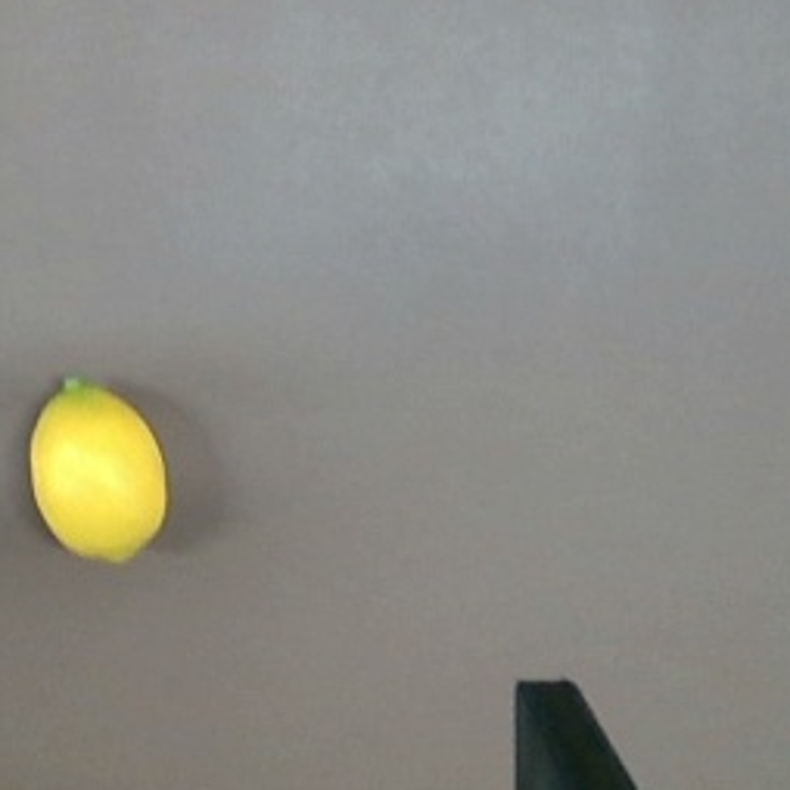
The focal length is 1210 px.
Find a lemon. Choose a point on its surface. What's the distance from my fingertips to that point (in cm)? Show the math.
Where the fingertips would meet: pixel (165, 701), depth: about 16.4 cm
Lemon: pixel (94, 452), depth: about 57.7 cm
Ahead = object depth - fingertip depth = 57.7 - 16.4 = 41.3 cm
Right of the fingertips: about -6.1 cm
Down from the fingertips: about 3.1 cm
Straight-line distance = sqrt(ahead^2 + right^2 + down^2) = sqrt(41.3^2 + (-6.1)^2 + 3.1^2) = 41.9 cm
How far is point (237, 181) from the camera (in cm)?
62.5
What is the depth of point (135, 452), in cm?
58.4
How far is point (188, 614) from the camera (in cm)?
63.2
